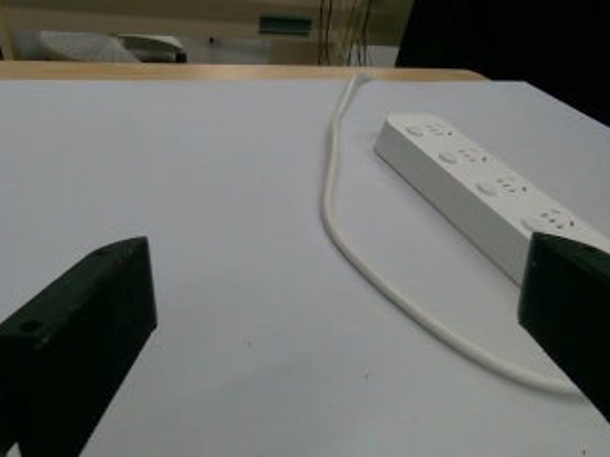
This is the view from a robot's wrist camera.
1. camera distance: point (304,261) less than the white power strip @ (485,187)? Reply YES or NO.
YES
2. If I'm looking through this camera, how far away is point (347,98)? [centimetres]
Estimated at 43.2 centimetres.
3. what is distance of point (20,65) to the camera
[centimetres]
The depth is 39.8 centimetres.
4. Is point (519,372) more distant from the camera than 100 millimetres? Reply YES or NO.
YES
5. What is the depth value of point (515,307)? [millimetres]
257 millimetres, roughly.
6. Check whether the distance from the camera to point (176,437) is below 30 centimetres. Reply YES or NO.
YES
